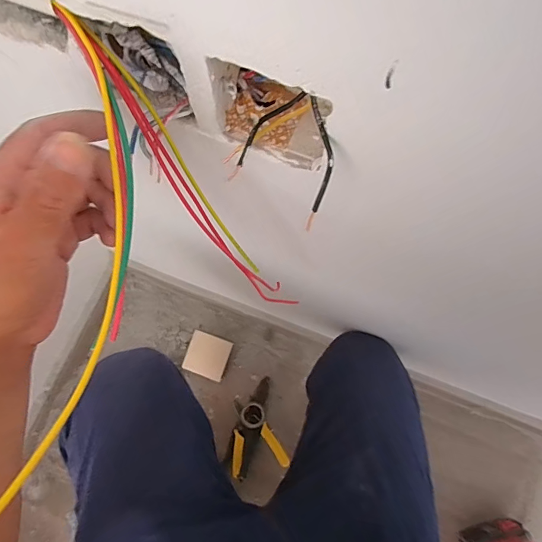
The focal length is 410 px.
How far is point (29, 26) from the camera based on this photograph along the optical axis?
24.9 cm

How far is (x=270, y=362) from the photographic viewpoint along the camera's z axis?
84.4cm

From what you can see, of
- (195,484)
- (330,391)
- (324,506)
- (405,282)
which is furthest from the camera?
(405,282)

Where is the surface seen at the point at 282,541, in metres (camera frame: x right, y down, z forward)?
(0.013, 0.308, 0.464)

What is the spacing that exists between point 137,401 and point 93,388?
0.153 feet

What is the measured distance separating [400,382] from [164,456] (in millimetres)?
348

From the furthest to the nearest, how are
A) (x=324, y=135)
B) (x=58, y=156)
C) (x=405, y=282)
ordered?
(x=405, y=282) → (x=324, y=135) → (x=58, y=156)

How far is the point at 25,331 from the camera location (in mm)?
227

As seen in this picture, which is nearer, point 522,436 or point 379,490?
point 379,490

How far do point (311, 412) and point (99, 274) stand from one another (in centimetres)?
51.8

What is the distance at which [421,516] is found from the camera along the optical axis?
484 millimetres

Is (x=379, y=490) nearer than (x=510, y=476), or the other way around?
(x=379, y=490)

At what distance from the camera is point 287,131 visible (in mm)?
272

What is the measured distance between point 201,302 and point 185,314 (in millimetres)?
43

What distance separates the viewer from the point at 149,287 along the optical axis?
90.4 cm

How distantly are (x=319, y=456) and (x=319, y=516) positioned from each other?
6.7 cm

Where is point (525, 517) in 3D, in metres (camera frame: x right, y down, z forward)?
(0.464, 0.450, 0.742)

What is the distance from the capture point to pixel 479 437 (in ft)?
2.59

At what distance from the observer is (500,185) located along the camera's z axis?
0.52m

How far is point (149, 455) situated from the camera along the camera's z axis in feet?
1.35

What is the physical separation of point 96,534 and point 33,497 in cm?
53.4

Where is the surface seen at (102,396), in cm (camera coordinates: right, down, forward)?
(-17.4, 12.9, 41.9)

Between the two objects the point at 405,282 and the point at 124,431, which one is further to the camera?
the point at 405,282
